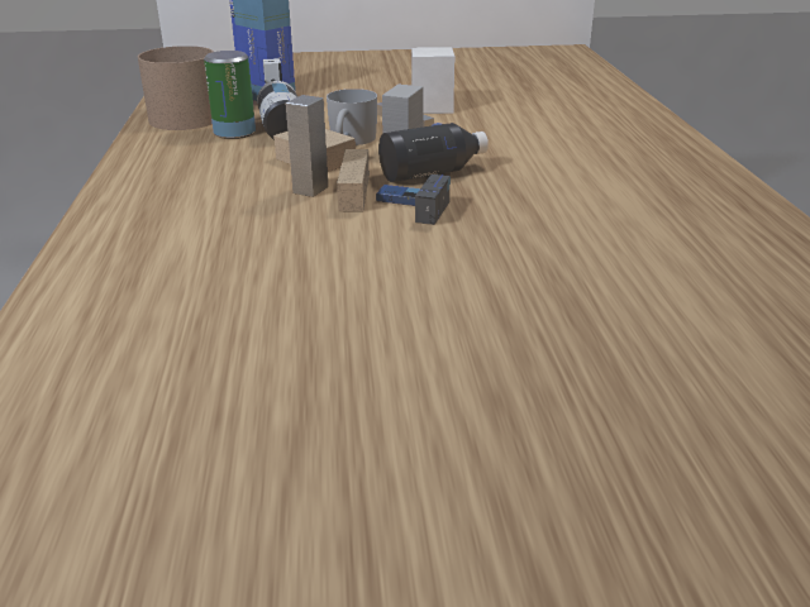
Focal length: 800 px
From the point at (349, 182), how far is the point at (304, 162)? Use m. 0.079
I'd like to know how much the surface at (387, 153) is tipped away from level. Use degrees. 90
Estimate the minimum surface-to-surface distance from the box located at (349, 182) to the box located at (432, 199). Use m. 0.071
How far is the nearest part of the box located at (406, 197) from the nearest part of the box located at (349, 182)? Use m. 0.014
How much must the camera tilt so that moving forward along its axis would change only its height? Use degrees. 60
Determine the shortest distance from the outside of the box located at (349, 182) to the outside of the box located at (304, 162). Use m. 0.020
